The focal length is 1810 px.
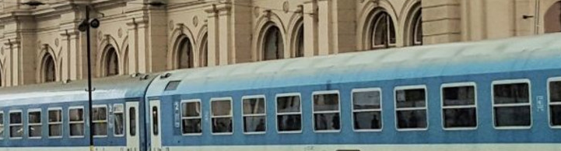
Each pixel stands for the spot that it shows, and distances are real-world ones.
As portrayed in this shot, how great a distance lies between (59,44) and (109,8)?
6.49 m

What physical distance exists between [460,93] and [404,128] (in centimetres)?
183

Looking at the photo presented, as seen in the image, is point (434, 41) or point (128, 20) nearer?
point (434, 41)

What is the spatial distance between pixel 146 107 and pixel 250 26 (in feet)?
70.1

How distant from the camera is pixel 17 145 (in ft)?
158

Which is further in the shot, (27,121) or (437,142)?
(27,121)

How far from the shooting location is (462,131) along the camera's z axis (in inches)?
1202

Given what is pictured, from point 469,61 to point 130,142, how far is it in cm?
1394

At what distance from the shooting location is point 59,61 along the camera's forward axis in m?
79.0

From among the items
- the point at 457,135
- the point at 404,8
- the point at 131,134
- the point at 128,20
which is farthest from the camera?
the point at 128,20

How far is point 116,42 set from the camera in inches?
2893

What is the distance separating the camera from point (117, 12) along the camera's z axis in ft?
239

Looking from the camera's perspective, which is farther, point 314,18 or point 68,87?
point 314,18

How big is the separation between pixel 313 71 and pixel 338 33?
20617 millimetres

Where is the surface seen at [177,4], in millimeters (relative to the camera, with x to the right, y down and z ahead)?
(-3923, -2700, 68376)

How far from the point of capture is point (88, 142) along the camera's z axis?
44428 mm

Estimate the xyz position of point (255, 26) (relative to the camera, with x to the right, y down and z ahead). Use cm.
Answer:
(-86, -169, 6272)

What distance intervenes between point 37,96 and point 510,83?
20.6 metres

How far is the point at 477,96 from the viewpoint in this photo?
3011cm

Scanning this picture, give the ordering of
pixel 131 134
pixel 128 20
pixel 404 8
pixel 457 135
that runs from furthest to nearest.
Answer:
pixel 128 20, pixel 404 8, pixel 131 134, pixel 457 135

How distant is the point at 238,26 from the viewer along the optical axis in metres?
62.8

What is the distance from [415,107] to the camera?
31.8 metres

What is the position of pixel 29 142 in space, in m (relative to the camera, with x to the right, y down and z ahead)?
(-6.64, 1.76, 47.51)
